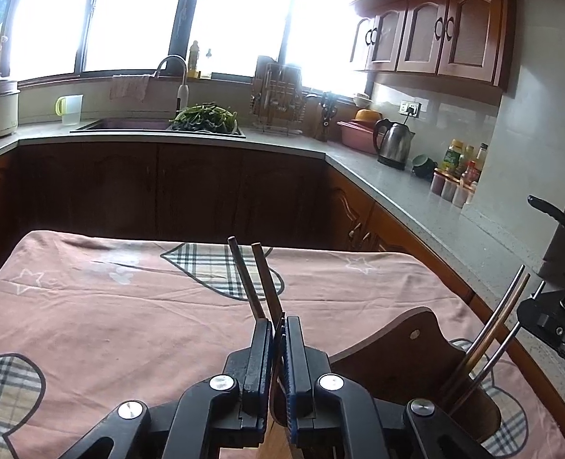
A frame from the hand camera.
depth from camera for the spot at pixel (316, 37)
1.69 m
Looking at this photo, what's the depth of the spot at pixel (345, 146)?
1.66 m
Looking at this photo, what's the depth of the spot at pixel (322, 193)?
1.27 m
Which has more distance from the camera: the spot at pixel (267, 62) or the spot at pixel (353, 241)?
the spot at pixel (267, 62)
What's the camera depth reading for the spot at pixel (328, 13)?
1.63 m
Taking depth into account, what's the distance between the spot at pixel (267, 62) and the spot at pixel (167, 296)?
1.48 m
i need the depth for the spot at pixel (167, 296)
0.37 m
